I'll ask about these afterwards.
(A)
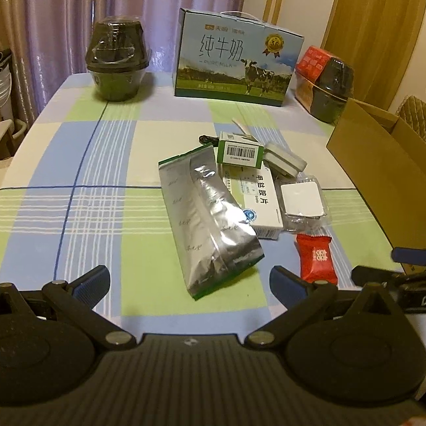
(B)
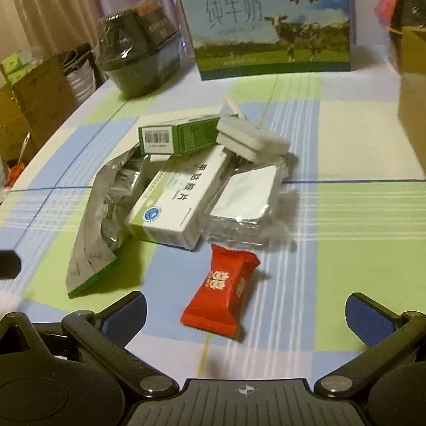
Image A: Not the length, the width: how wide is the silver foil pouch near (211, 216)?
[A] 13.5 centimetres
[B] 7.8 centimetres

B

